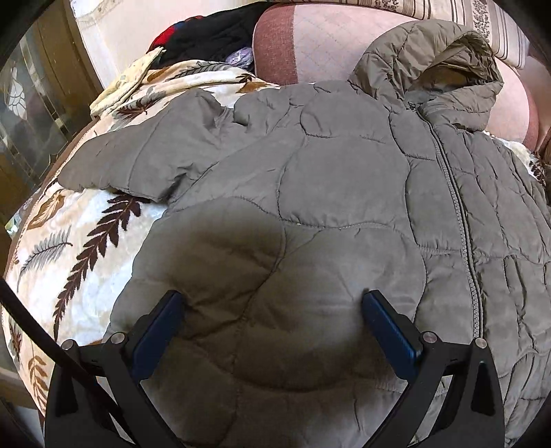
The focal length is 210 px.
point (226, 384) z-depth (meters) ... 0.086
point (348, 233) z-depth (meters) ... 0.124
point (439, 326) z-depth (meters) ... 0.088
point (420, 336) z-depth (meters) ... 0.062
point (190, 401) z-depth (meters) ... 0.080
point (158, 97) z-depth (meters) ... 0.342
